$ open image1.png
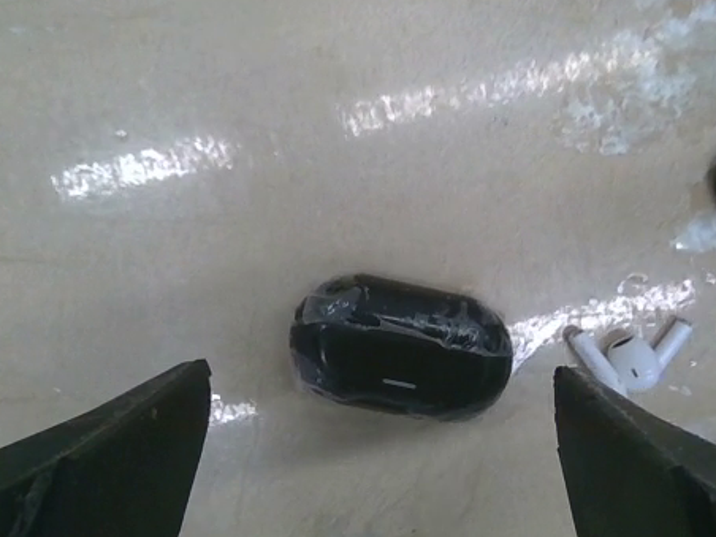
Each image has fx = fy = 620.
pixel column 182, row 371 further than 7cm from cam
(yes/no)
Yes.
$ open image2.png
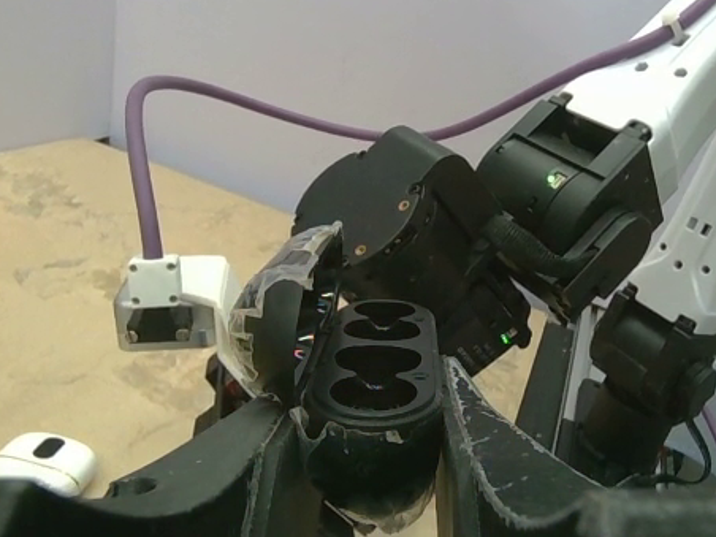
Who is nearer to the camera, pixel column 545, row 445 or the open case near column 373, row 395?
The open case near column 373, row 395.
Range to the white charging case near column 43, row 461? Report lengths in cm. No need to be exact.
37cm.
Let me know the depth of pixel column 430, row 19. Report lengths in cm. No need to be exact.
72cm.
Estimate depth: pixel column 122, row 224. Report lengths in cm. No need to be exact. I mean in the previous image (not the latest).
20cm.
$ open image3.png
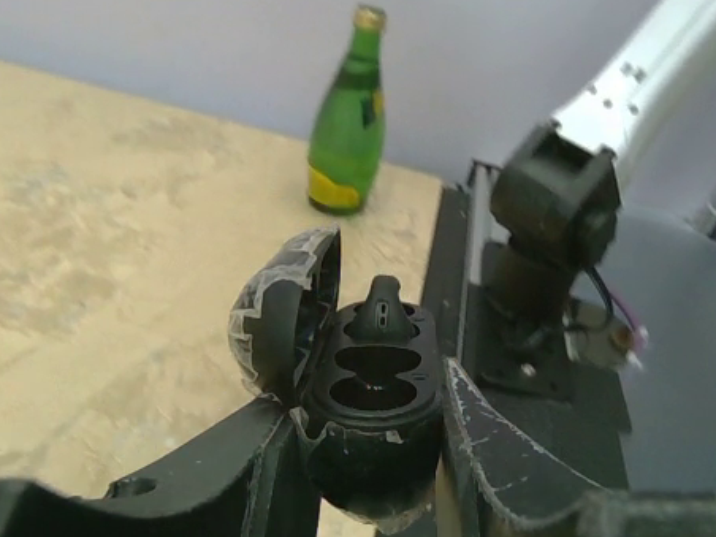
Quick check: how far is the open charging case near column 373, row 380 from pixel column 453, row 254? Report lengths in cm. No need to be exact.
48cm.
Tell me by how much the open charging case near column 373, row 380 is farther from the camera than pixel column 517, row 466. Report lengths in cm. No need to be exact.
4cm.
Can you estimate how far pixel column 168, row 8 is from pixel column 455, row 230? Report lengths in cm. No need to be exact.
42cm.
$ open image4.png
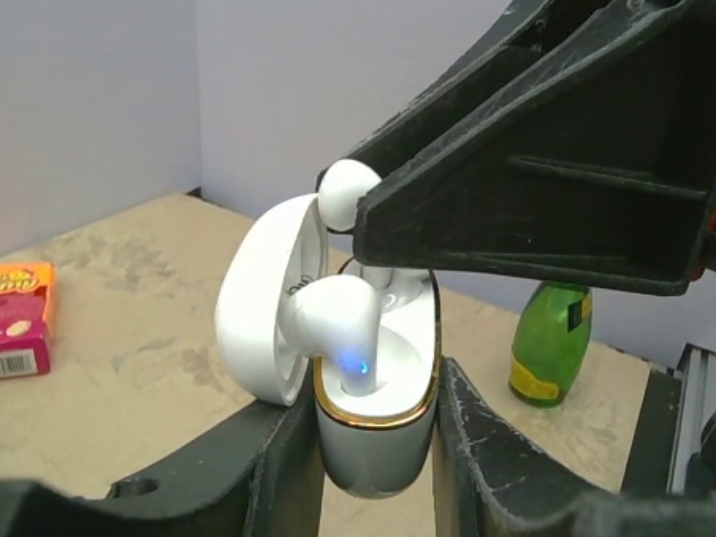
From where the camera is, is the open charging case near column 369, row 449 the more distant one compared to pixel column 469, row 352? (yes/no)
No.
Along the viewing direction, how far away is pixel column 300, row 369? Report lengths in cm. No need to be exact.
11cm.
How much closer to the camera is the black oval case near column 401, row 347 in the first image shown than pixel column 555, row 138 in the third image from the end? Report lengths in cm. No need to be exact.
11cm.
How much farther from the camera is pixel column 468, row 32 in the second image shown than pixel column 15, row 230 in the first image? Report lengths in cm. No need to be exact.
51cm.
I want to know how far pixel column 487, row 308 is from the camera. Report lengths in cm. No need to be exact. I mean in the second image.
26cm.
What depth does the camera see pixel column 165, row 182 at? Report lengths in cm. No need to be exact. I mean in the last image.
93cm.
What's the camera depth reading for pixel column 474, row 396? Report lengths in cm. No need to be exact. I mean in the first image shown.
18cm.
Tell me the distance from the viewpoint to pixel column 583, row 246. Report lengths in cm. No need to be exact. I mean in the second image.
25cm.
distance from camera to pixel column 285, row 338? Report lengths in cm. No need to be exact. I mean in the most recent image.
11cm.
